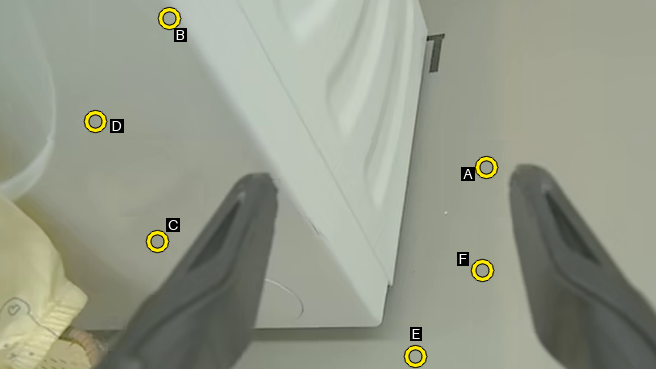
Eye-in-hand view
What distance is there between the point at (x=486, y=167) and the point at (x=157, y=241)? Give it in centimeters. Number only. 36.7
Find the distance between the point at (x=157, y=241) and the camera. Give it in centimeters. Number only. 49.0
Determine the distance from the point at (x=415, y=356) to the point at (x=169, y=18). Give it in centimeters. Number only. 37.3
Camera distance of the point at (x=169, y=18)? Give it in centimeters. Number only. 31.4
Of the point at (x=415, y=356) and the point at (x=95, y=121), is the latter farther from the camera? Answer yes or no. no
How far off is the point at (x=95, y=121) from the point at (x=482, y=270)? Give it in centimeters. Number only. 37.5
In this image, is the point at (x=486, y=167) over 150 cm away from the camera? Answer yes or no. no
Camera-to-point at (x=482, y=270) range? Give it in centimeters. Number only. 57.8
